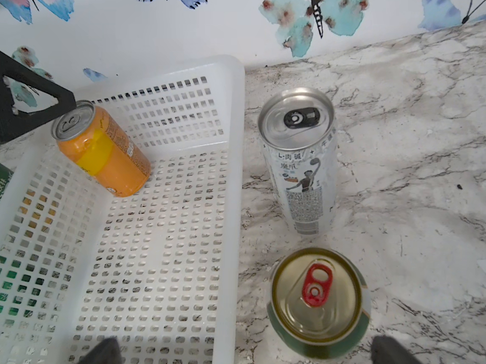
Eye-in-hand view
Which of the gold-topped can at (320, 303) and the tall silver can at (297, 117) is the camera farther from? The tall silver can.
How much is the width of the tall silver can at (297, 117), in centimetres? 5.1 centimetres.
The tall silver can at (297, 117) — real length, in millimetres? 135 millimetres.
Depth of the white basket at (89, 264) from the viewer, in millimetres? 354 millimetres.
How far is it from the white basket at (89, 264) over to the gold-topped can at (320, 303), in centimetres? 30.1 centimetres.
